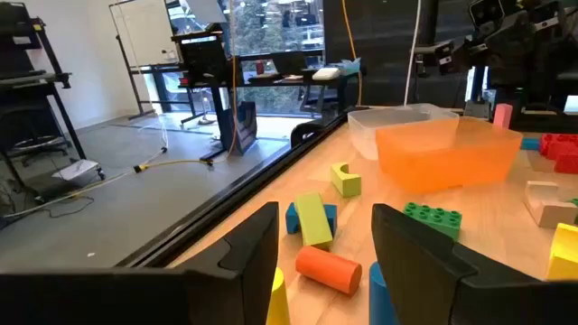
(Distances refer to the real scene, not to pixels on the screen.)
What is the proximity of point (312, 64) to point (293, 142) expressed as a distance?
5.798 ft

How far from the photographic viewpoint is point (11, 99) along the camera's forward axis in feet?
8.072

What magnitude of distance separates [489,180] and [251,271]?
483mm

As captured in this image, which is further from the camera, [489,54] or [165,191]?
[165,191]

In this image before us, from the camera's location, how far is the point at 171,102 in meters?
4.276

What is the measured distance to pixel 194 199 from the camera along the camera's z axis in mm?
2265

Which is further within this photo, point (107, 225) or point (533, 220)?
point (107, 225)

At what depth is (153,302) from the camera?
0.035 m

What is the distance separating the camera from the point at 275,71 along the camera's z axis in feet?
8.356

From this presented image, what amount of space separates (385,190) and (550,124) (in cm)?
42.5

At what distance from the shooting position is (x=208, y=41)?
2232mm

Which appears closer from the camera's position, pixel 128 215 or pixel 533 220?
pixel 533 220

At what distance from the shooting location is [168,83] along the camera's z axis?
4209 millimetres

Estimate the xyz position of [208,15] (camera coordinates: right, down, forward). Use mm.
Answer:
(-792, -1422, 2752)

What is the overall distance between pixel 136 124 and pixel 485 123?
4.761 m

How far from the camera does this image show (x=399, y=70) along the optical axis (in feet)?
9.805

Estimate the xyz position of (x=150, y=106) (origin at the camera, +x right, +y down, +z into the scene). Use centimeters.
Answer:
(-219.3, -91.4, 451.4)

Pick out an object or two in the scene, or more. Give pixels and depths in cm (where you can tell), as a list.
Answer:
- yellow-green bar (311, 219): 32.6 cm
- red cylinder (327, 269): 27.9 cm
- green studded brick (432, 219)
